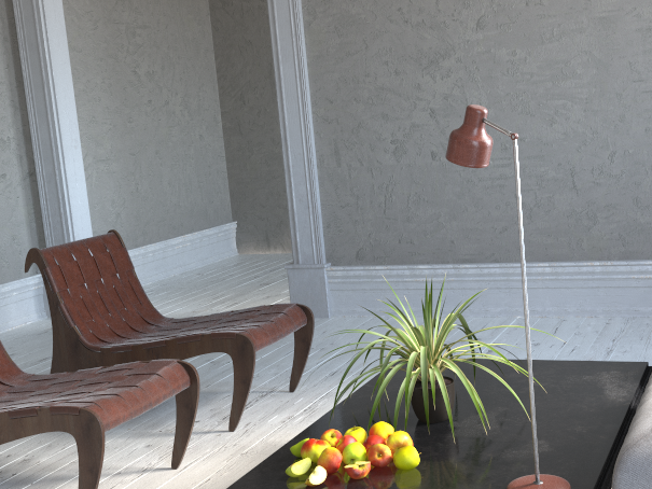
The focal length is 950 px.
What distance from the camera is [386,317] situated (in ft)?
17.3

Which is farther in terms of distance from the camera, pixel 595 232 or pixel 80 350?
pixel 595 232

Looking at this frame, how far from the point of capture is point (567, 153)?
4.73m

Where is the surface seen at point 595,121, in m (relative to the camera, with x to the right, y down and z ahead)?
(1.33, -0.61, 4.65)

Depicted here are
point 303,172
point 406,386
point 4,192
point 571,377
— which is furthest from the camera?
point 4,192

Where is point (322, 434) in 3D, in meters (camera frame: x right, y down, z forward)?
(-0.01, 0.48, 2.41)

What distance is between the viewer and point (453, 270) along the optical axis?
5047mm

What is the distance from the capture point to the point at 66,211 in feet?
20.1

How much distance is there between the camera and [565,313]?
15.9ft

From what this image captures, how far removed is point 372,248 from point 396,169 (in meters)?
0.46

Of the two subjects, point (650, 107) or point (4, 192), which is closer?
point (650, 107)

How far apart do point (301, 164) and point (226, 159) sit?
10.0 ft

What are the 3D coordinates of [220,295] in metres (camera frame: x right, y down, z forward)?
(-0.70, 0.34, 6.46)

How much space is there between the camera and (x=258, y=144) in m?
8.16

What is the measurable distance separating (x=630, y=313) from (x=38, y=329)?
349 centimetres

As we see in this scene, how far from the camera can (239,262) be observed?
26.0 feet

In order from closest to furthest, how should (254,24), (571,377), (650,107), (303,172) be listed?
(571,377) < (650,107) < (303,172) < (254,24)

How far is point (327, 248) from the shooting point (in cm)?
539

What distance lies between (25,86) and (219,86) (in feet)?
7.81

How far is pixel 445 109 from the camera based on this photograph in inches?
196

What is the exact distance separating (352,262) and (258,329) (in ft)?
5.83

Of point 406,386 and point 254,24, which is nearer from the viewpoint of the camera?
point 406,386

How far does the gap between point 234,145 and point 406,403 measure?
6202 mm
